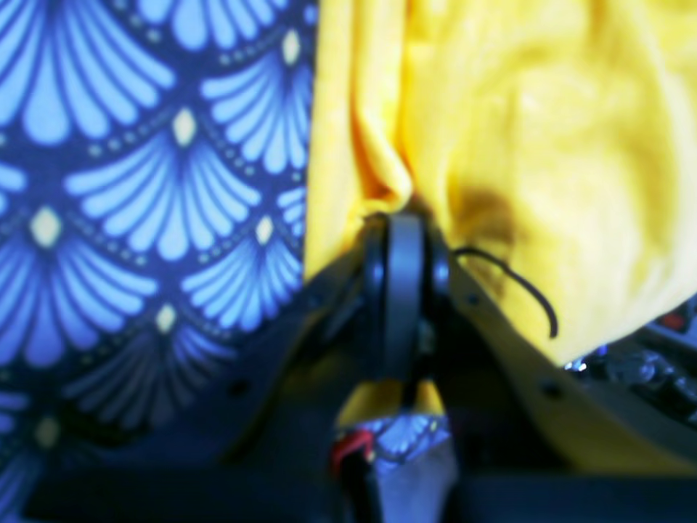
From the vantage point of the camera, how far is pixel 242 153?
0.082m

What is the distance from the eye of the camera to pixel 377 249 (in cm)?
10.0

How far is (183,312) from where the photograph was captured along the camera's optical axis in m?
0.085

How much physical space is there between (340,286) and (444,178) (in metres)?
0.048

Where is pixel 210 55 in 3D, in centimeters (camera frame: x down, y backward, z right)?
(-3.6, -7.1, -2.3)

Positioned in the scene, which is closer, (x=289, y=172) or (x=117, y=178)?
(x=117, y=178)

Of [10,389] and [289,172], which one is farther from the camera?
[289,172]

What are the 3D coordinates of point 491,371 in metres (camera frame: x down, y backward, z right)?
(0.021, -0.071, 0.027)

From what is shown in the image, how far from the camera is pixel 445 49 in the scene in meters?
0.100

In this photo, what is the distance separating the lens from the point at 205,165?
0.256 feet

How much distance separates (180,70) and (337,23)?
35 mm

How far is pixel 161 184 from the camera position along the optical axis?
0.074 metres

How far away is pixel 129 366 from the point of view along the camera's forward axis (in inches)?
3.23

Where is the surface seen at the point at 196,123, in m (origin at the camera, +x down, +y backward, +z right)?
(-0.025, -0.074, -0.027)

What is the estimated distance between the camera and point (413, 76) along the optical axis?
104 mm

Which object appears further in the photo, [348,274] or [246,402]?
[348,274]

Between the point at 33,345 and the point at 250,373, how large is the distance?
0.118 feet

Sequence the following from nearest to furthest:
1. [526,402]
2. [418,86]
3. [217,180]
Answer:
[526,402]
[217,180]
[418,86]

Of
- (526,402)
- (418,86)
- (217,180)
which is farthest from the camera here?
(418,86)

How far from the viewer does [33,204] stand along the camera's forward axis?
6.5 centimetres

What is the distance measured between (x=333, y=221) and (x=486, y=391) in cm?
5.5

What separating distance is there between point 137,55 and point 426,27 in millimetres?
68

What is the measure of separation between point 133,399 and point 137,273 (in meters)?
0.027
